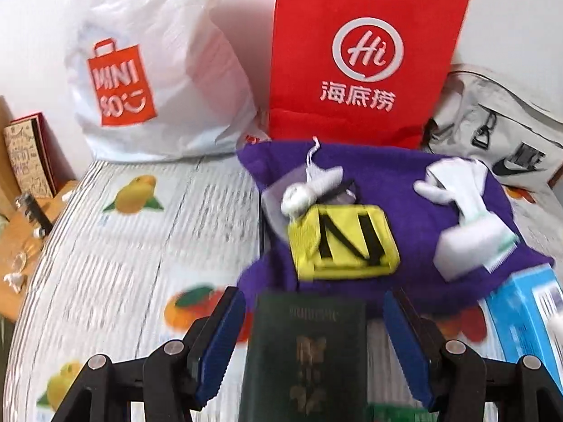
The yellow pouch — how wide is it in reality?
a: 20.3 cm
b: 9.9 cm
b
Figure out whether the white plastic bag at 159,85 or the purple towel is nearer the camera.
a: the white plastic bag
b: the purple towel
a
